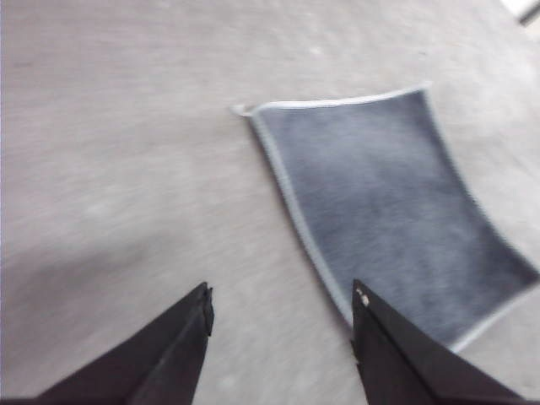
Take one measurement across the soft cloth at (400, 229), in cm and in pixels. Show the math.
Physical size ≈ 24.9 cm
Opposite edges: (320, 101), (465, 333)
Size in the image = √((465 - 320)² + (333 - 101)²) = 274 px
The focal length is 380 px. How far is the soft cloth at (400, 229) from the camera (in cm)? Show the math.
Distance from the camera = focal length × physical size / size in the image = 380 × 24.9 / 274 = 34.5 cm
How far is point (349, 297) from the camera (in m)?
0.295
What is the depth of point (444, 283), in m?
0.349
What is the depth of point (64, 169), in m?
0.239
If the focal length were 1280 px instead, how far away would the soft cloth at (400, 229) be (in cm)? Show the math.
Distance from the camera = focal length × physical size / size in the image = 1280 × 24.9 / 274 = 116.3 cm
